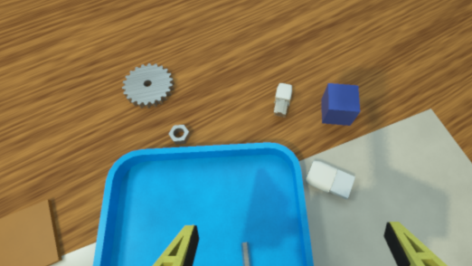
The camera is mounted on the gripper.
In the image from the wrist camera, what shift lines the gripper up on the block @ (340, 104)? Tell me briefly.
Roughly 0.056 metres right and 0.010 metres up.
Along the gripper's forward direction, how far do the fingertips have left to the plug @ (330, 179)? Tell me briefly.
0.098 metres.
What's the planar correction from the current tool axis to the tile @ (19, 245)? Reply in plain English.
0.206 metres left and 0.075 metres down in the end effector's frame.
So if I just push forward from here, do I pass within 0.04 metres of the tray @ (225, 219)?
nope
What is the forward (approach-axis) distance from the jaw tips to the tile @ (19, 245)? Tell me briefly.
Still 0.052 metres.
